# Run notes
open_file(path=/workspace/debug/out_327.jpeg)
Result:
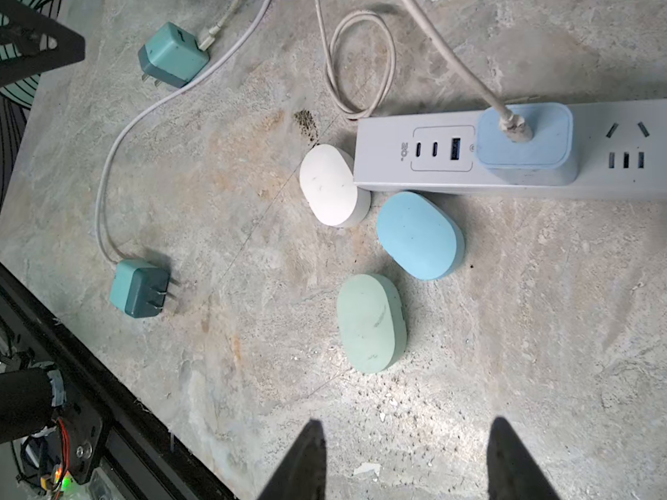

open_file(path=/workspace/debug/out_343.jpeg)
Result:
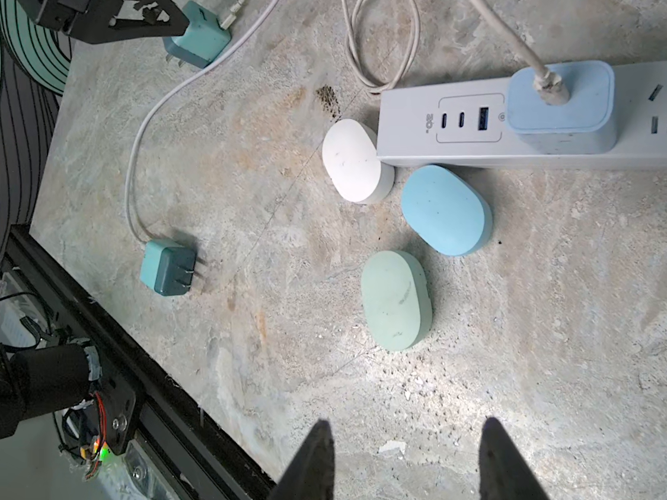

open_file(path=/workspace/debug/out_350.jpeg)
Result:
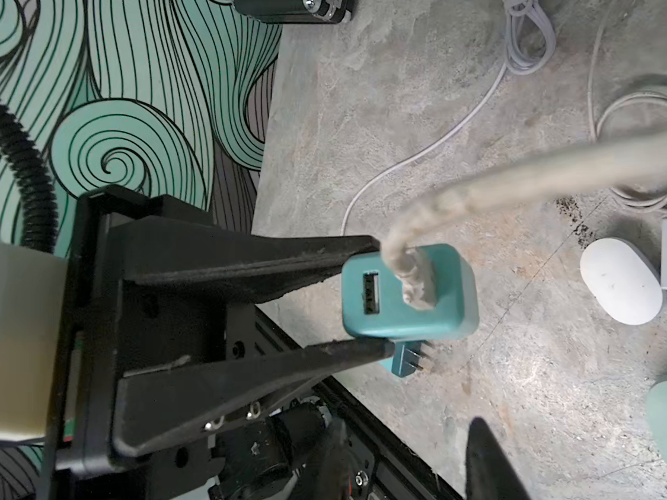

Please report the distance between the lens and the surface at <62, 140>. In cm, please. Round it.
54
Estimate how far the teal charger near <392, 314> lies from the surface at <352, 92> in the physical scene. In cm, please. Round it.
41
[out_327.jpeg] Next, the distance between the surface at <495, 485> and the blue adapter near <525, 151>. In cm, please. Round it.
13
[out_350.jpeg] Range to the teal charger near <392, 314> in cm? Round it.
12
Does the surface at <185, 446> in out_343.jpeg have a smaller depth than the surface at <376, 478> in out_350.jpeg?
Yes
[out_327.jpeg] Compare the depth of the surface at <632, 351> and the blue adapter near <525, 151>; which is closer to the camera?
blue adapter near <525, 151>
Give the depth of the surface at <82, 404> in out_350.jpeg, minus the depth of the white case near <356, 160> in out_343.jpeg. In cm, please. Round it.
-13
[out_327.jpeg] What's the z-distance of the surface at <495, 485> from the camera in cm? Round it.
8
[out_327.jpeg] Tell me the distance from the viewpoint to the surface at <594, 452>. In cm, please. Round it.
21
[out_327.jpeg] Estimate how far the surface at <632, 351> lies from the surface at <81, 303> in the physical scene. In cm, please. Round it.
53
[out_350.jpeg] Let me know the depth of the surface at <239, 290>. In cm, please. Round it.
15
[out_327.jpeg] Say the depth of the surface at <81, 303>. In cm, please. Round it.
50
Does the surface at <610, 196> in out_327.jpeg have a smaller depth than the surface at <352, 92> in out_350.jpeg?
Yes
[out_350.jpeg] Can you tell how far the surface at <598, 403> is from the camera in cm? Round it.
29
